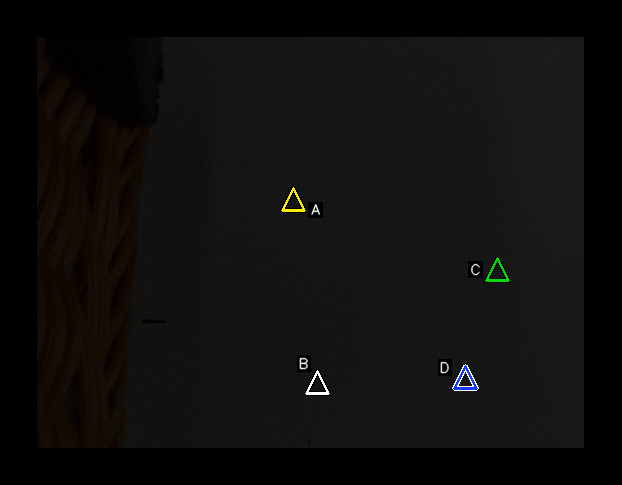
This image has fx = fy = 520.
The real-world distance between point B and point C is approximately nine centimetres.
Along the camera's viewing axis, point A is twenty-six centimetres out.
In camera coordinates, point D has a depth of twenty-two centimetres.
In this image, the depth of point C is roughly twenty-two centimetres.
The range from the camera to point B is twenty-three centimetres.
